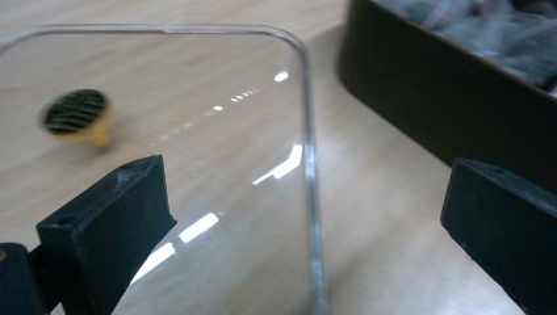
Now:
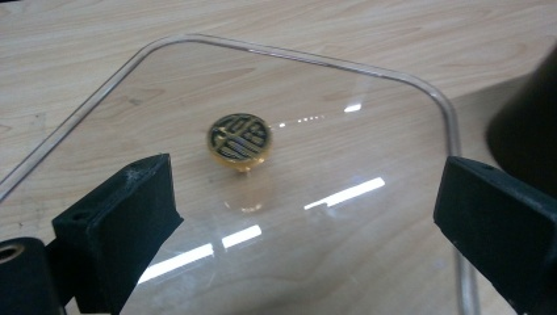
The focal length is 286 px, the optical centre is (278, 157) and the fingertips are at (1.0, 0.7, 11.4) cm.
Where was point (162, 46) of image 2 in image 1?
[12, 44]
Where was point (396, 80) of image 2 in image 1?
[257, 33]
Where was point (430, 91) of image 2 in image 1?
[287, 37]
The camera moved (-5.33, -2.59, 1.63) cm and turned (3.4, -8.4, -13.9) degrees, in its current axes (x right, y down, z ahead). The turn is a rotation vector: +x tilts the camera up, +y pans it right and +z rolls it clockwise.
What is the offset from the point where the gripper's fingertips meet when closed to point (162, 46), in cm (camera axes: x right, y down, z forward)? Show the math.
Same point in image 1: (12, 44)
Lens distortion: small
With the camera's turn undone = (12, 44) rotated by (-3.4, 8.4, 13.9) degrees = (113, 26)
Shift in x = 113 - 162 = -49 px
Pixels from centre = 113 - 278 = -165 px
Depth = (focal length * move right - pixels from centre * move ahead) / shift = (286 * (-5.33) - (-165) * 1.63) / (-49) = (-1524.38 - (-268.95)) / (-49) = -1255.43 / (-49) = 25.6 cm
Right of the camera ~ -10.5 cm
Down from the camera ~ -10.0 cm
Offset = (right, down, depth) - fingertips = (-10.5, -10.0, 25.6) - (1.0, 0.7, 11.4) = (-11.5, -10.7, 14.2) cm
Would closing now pinch that exact spot? no
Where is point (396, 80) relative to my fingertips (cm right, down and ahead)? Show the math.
Same point in image 1: (257, 33)
Lens distortion: small
With the camera's turn undone = (257, 33) rotated by (-3.4, 8.4, 13.9) degrees = (327, 55)
Shift in x = 327 - 396 = -69 px
Pixels from centre = 327 - 278 = 49 px
Depth = (focal length * move right - pixels from centre * move ahead) / shift = (286 * (-5.33) - 49 * 1.63) / (-69) = (-1524.38 - 79.87) / (-69) = -1604.25 / (-69) = 23.2 cm
Right of the camera = (x - centre x) * depth / focal length = (396 - 278) * 23.2 / 286 = 9.6 cm
Down from the camera = (y - centre y) * depth / focal length = (80 - 157) * 23.2 / 286 = -6.2 cm
Offset = (right, down, depth) - fingertips = (9.6, -6.2, 23.2) - (1.0, 0.7, 11.4) = (8.6, -6.9, 11.8) cm
Would closing now pinch that exact spot? no
